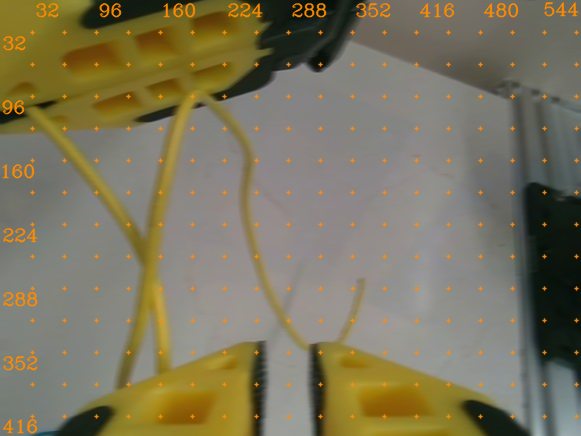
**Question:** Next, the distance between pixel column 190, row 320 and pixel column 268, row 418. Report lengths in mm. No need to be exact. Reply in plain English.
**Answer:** Close to 83 millimeters.

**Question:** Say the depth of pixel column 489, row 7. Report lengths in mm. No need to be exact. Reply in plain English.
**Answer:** Somewhere near 520 millimeters.

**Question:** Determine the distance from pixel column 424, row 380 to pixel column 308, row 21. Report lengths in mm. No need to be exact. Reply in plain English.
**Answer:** It comes to 81 millimeters.

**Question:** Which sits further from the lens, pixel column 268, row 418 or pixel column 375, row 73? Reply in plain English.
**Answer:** Looks like pixel column 375, row 73.

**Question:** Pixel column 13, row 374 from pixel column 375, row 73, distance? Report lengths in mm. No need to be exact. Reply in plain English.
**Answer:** Close to 478 millimeters.

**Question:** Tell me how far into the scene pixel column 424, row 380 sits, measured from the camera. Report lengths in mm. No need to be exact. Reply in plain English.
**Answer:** 72 millimeters.

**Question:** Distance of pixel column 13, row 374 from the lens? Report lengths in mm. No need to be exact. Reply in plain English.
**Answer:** 241 millimeters.

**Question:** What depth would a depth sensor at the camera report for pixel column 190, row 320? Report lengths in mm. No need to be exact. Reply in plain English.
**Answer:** It's about 283 millimeters away.

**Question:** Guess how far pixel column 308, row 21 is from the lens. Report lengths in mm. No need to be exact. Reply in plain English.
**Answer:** Roughly 95 millimeters.

